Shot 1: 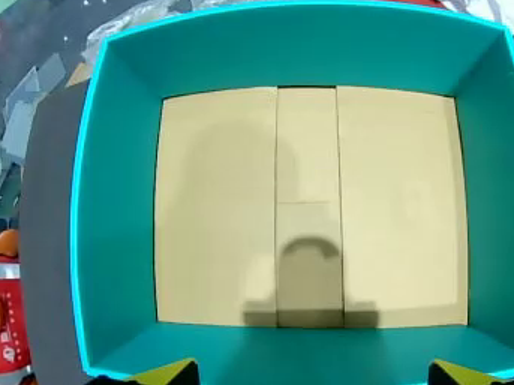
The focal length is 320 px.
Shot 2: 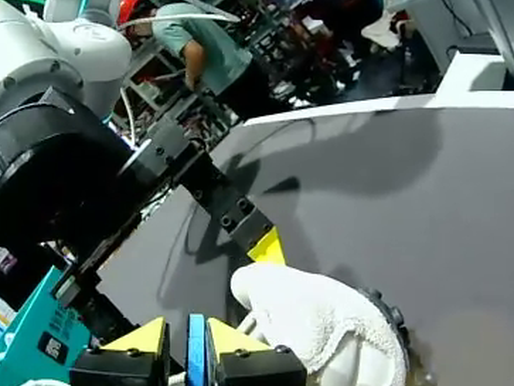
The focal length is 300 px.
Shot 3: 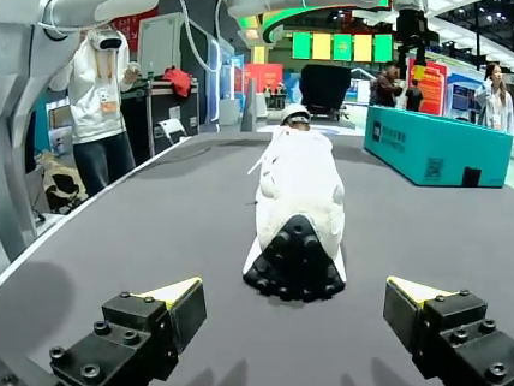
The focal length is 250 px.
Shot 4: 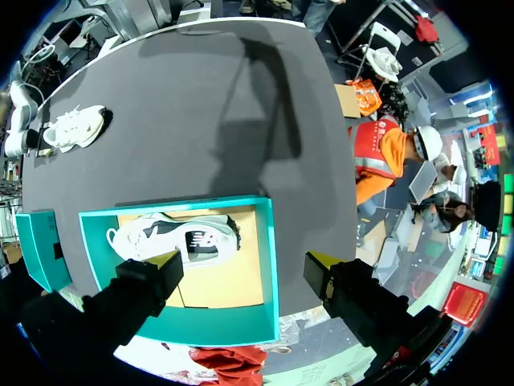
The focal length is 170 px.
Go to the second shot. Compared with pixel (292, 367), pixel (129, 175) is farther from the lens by seventy-three millimetres.
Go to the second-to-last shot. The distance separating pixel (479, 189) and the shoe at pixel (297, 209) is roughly five hundred twenty-three millimetres.
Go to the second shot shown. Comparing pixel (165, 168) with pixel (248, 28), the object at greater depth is pixel (248, 28).
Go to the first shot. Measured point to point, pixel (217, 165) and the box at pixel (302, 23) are one hundred seventy-five millimetres apart.
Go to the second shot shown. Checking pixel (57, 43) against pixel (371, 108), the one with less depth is pixel (57, 43).
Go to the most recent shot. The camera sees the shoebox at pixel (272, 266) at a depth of two hundred forty-three millimetres.
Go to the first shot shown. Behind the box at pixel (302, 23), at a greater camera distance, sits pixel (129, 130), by sixty-five millimetres.
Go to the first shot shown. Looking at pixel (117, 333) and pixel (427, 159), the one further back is pixel (427, 159).
